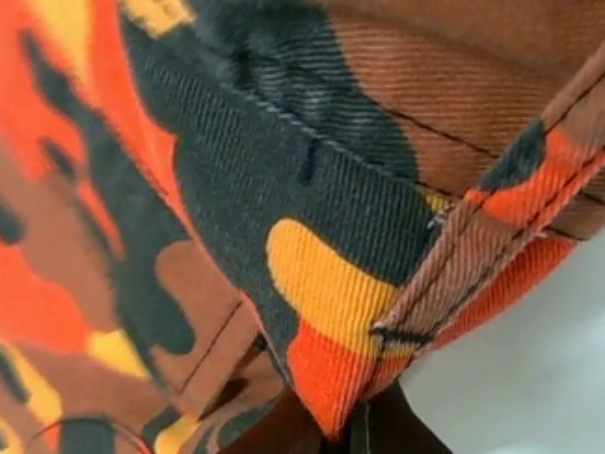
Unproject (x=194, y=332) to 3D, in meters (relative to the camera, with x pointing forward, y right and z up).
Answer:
(0.170, -0.024, -0.024)

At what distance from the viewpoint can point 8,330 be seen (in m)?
0.243

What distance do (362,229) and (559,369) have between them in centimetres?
11.4

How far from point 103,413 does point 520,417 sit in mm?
119

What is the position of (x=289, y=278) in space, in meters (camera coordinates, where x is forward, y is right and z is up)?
(0.102, -0.002, -0.007)

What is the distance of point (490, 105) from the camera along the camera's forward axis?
8.9 centimetres

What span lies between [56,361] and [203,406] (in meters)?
0.074

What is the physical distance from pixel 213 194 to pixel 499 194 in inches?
1.89

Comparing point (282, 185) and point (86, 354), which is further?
point (86, 354)

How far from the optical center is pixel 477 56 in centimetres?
8.8

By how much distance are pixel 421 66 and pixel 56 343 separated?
169 mm

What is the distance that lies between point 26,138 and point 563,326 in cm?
14.7

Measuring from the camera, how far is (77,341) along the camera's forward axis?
0.215m

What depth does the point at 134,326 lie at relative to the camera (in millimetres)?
188

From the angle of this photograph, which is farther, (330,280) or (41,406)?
(41,406)

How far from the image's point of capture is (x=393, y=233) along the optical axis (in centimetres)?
9.1

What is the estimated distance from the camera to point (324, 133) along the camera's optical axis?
0.315 ft

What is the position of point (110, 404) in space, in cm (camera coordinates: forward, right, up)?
(21.1, -5.4, -5.0)

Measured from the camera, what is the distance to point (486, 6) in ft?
0.282

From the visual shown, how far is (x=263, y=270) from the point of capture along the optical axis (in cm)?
10.6

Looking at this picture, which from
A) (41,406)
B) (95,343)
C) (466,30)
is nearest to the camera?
(466,30)

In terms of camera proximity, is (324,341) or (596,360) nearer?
(324,341)

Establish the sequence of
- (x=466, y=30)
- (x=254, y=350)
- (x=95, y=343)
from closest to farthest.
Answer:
(x=466, y=30), (x=254, y=350), (x=95, y=343)
